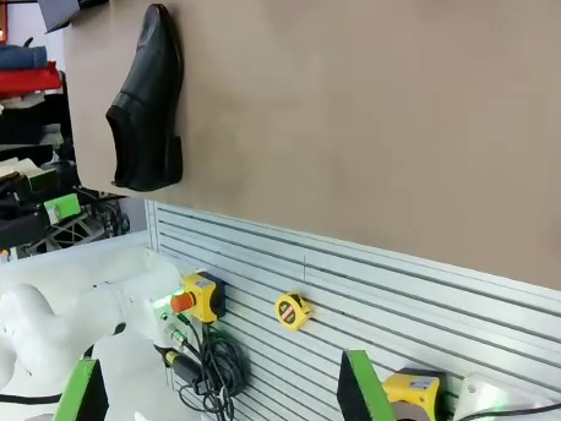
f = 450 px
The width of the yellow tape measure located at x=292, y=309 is 6.0 cm.
